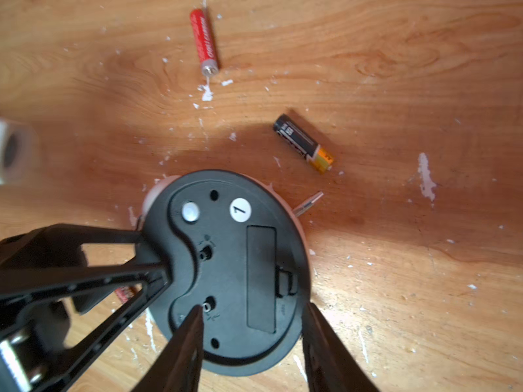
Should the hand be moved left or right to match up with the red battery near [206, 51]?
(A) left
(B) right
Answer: (A)
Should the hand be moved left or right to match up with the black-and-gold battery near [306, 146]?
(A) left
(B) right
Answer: (B)
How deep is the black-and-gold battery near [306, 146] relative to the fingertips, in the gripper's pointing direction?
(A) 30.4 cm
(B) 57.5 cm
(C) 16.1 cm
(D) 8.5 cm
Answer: (D)
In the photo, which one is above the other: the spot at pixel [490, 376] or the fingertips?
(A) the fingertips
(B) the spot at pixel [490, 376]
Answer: (A)
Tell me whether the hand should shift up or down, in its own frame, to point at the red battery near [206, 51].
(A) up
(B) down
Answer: (A)
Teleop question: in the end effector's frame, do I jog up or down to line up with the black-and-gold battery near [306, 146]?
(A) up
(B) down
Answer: (A)
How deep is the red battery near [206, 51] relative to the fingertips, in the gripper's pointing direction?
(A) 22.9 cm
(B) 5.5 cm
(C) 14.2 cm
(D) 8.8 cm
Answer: (C)
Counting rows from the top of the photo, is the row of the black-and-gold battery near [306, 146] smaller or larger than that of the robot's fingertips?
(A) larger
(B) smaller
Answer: (B)
